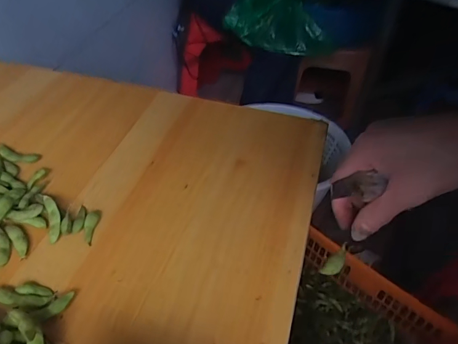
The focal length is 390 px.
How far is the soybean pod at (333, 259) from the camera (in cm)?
36.2
